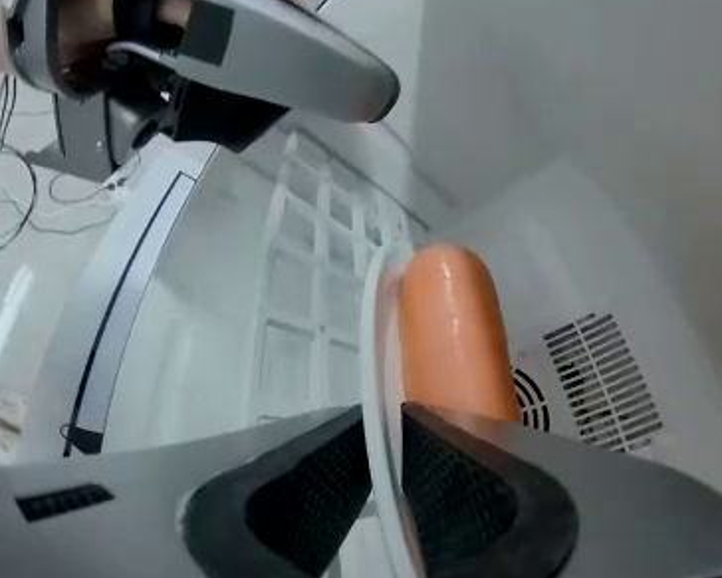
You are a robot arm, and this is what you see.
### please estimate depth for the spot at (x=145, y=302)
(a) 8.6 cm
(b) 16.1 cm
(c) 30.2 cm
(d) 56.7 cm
c

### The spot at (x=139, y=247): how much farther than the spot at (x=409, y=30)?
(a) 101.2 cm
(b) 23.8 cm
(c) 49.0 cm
b

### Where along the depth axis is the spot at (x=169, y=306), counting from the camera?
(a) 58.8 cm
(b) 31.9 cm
b

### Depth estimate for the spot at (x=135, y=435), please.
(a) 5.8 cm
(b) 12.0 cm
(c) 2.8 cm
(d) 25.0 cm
d

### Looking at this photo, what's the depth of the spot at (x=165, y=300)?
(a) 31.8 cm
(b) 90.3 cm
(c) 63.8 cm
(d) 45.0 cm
a

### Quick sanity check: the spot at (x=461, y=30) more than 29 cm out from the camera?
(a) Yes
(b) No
b

